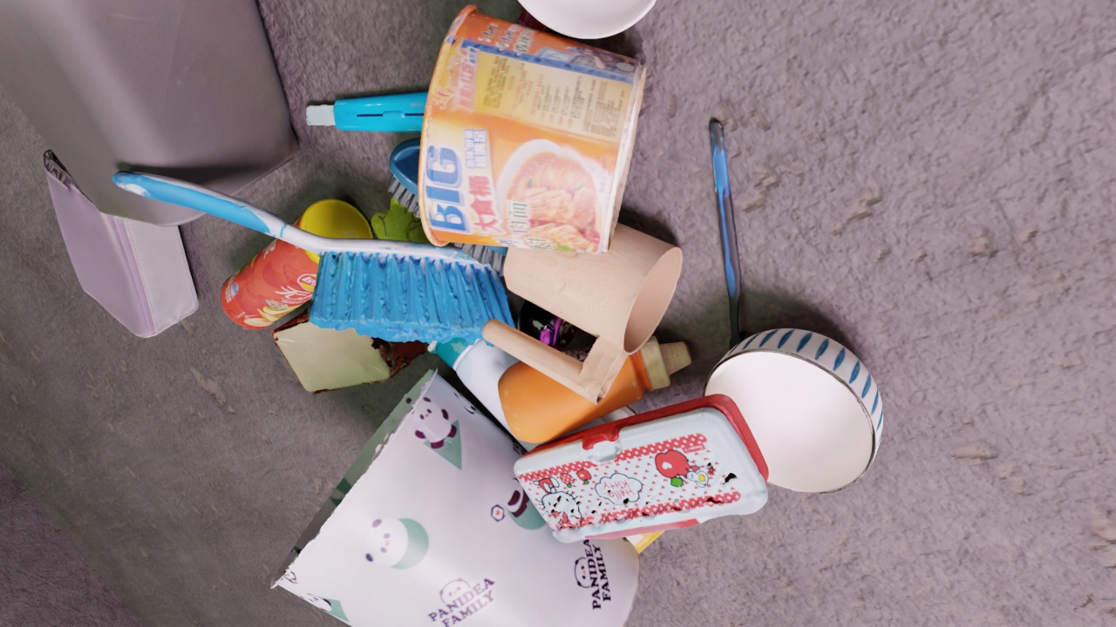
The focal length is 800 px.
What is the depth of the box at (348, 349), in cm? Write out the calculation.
Edge pixels: (274, 330), (407, 366)
True size parallel to the image plane ≈ 14.1 cm
Size in the image = √((407 − 274)² + (366 − 330)²) = 138 px
Depth = focal length × true size ÷ size in the image = 800 × 14.1 ÷ 138 = 81.7 cm
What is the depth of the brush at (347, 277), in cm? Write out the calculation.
Edge pixels: (118, 186), (502, 282)
True size parallel to the image plane ≈ 31.1 cm
Size in the image = √((502 − 118)² + (282 − 186)²) = 396 px
Depth = focal length × true size ÷ size in the image = 800 × 31.1 ÷ 396 = 62.8 cm
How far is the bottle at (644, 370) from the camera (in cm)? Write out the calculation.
Edge pixels: (499, 398), (691, 363)
True size parallel to the image plane ≈ 15.1 cm
Size in the image = √((691 − 499)² + (398 − 363)²) = 195 px
Depth = focal length × true size ÷ size in the image = 800 × 15.1 ÷ 195 = 61.9 cm
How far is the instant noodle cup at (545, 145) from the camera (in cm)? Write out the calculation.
Edge pixels: (474, 6), (474, 243)
True size parallel to the image plane ≈ 14.9 cm
Size in the image = 243 − 6 = 237 px
Depth = focal length × true size ÷ size in the image = 800 × 14.9 ÷ 237 = 50.3 cm
